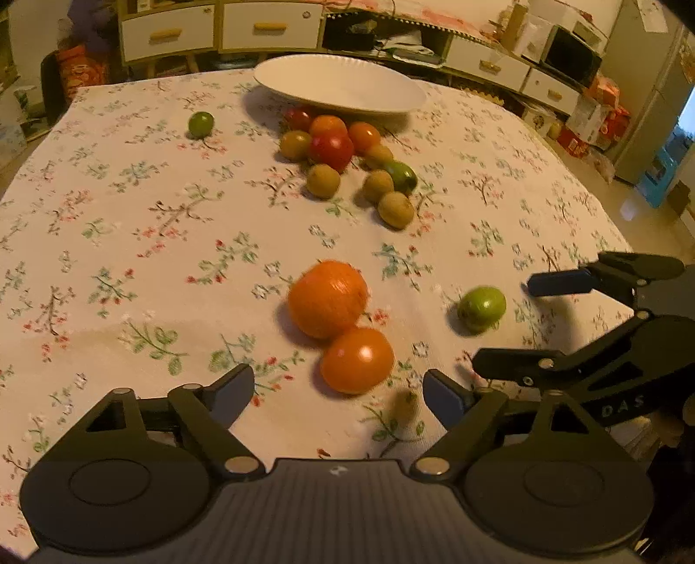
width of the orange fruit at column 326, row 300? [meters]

0.043 meters.

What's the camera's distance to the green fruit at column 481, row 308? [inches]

7.1 inches.

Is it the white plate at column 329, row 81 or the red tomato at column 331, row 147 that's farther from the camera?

The white plate.

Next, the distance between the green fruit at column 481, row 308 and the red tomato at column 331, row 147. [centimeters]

17.1 centimeters.

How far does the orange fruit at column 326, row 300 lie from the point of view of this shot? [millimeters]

159 millimeters.

